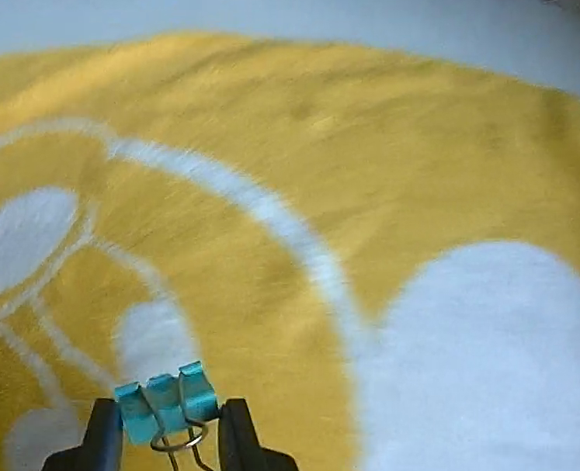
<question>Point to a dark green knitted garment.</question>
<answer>I can't find the dark green knitted garment in this picture.</answer>
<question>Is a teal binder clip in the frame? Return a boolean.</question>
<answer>true</answer>
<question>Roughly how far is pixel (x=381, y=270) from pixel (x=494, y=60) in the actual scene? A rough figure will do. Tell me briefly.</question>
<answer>Looks like 0.20 meters.</answer>
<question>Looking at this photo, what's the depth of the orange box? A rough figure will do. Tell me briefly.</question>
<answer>I can't see the orange box here.</answer>
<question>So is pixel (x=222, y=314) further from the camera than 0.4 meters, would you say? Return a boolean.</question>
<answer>false</answer>
